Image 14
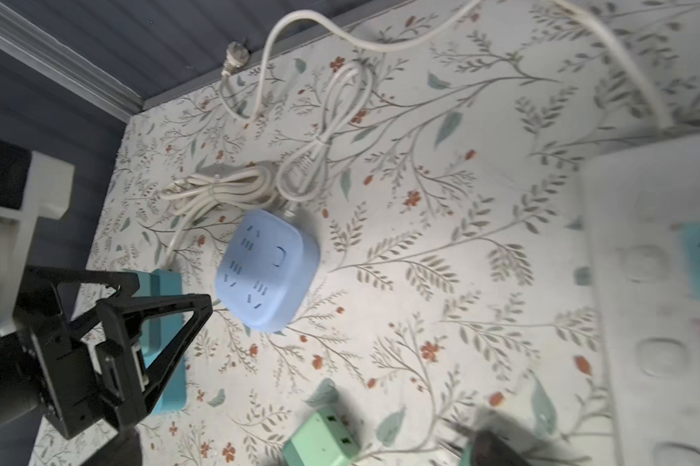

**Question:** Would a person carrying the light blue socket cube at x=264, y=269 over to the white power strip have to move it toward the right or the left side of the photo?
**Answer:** right

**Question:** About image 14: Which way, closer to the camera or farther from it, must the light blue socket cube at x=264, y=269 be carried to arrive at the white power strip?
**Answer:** closer

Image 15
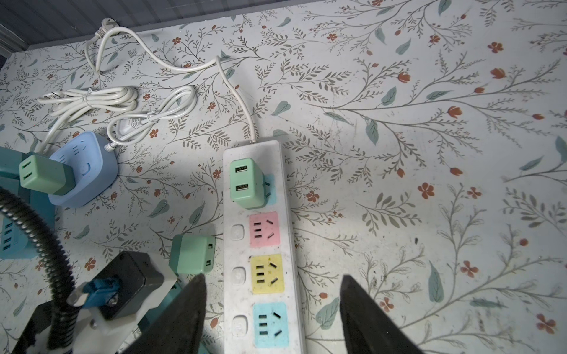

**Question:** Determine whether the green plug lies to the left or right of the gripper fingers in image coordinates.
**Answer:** left

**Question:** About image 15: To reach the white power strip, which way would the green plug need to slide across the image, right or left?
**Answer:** right

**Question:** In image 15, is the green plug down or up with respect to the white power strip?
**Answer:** up

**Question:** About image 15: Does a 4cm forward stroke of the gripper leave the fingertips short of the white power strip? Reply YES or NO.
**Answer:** YES

